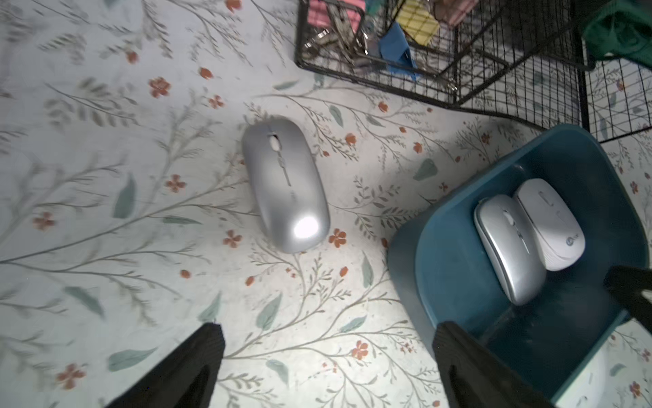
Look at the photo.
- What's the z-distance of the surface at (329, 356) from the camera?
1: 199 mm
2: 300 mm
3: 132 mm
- 1
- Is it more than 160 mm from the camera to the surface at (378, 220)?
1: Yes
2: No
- 1
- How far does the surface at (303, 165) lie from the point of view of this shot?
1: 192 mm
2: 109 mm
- 1
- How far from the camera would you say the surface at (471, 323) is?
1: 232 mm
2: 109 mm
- 1
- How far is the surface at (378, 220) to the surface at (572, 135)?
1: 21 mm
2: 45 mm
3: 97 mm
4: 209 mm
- 4
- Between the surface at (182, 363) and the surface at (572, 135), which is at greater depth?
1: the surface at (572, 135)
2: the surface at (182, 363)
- 1
